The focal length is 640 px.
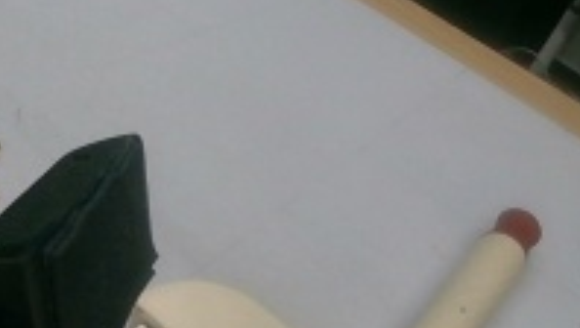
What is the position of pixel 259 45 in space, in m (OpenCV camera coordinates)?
(-0.018, -0.071, 0.382)

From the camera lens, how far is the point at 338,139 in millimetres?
335

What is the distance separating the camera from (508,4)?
68.24 inches

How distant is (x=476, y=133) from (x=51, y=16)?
25.0 centimetres

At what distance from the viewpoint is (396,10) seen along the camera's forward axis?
1.723 feet

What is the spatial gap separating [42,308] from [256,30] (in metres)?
0.340

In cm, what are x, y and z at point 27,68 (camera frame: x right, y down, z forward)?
(-12.3, -4.5, 30.4)

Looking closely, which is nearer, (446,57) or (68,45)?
(68,45)

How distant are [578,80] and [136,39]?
5.176 ft

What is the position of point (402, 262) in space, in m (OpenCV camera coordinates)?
(0.050, 0.043, 0.282)

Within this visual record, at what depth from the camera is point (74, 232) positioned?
2.90 inches

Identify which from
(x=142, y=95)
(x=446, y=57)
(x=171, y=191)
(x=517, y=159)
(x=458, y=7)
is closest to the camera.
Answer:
(x=171, y=191)

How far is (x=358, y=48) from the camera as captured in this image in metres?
0.416

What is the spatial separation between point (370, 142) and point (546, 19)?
4.961ft

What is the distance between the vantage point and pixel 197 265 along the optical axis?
247mm

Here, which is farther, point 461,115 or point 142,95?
point 461,115

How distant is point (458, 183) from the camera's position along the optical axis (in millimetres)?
339

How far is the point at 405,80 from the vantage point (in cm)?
40.4

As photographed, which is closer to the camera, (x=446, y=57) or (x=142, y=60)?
(x=142, y=60)

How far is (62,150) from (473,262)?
0.179 metres

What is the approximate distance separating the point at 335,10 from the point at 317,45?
2.29 inches

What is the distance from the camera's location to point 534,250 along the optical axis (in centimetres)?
31.5

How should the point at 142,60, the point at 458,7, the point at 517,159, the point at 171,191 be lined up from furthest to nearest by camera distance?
the point at 458,7 > the point at 517,159 > the point at 142,60 > the point at 171,191
